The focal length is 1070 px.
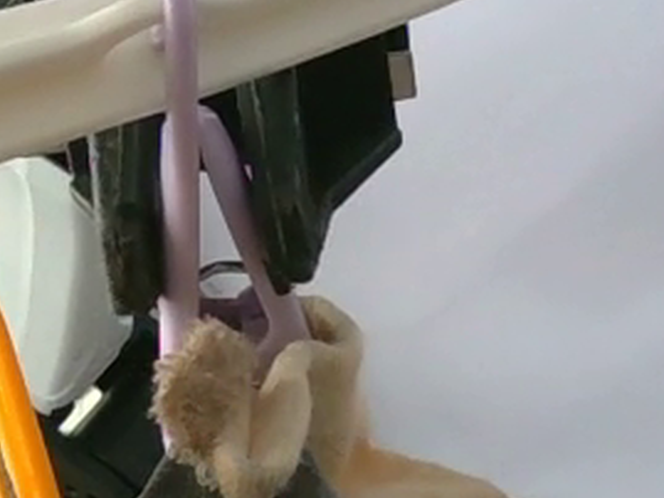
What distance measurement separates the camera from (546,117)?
0.69m

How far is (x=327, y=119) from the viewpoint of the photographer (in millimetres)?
191

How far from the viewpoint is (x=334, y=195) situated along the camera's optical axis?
170 mm

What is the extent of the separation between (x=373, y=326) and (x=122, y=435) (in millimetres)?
369

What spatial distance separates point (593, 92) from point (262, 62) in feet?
1.86

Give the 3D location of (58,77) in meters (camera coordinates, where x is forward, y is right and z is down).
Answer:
(0.119, -0.031, -0.019)

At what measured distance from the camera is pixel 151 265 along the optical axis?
133 millimetres

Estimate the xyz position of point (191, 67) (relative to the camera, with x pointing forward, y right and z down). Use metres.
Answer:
(0.124, -0.017, -0.021)

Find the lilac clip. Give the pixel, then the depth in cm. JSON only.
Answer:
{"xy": [181, 191], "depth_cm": 12.9}

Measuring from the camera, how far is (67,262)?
423mm

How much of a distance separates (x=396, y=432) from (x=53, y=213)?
52.7 centimetres

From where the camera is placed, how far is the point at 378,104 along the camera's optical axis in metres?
0.20

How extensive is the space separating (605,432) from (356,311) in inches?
8.08

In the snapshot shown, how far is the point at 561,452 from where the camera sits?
82.0 cm

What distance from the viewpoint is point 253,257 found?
0.14 meters
